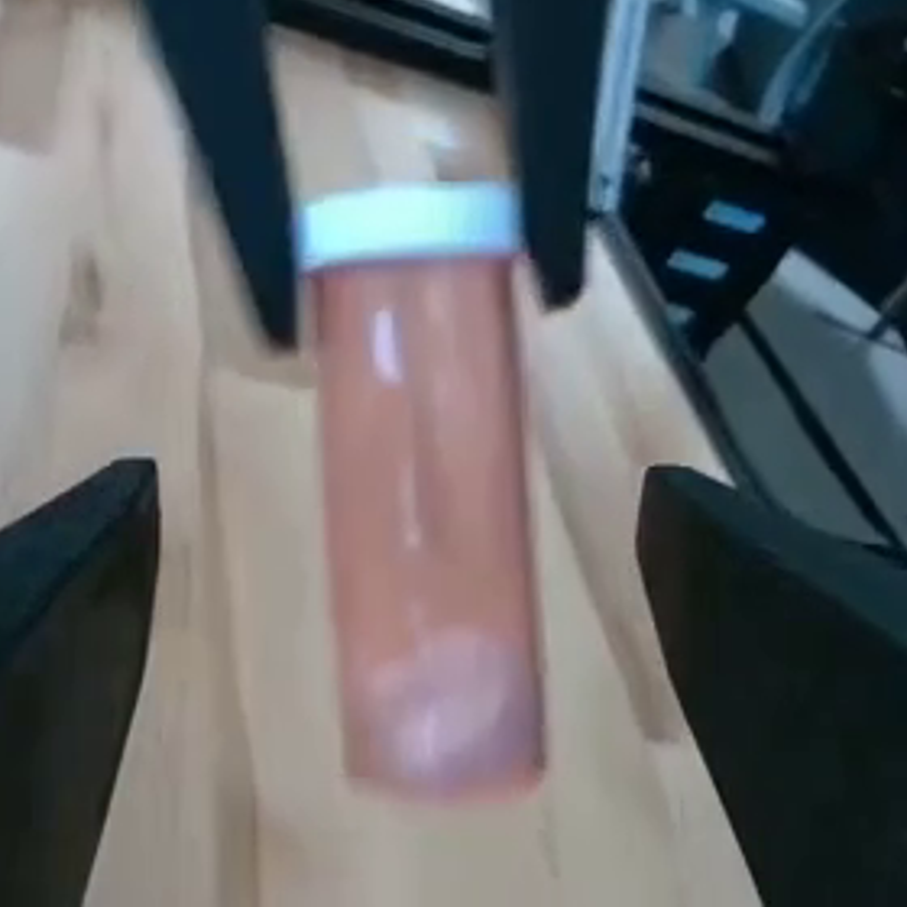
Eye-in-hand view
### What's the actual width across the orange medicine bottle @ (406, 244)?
approx. 22 millimetres

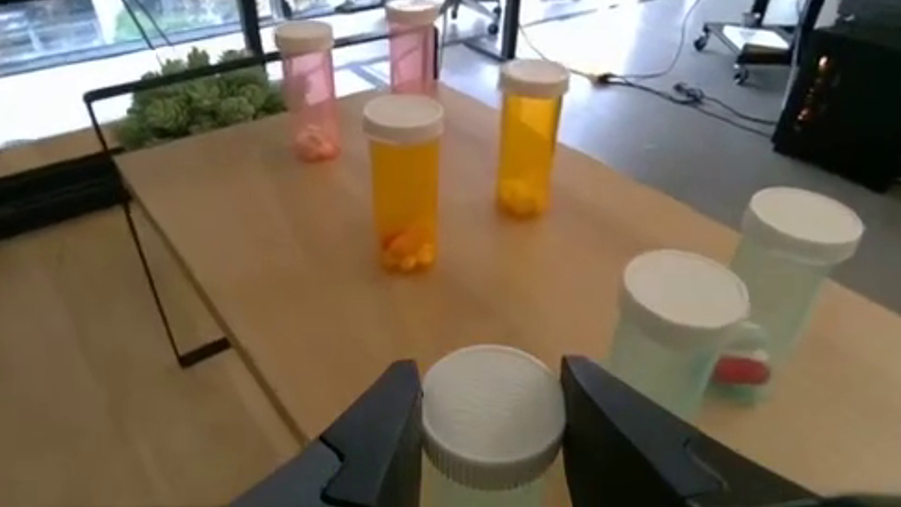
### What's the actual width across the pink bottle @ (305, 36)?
approx. 23 millimetres

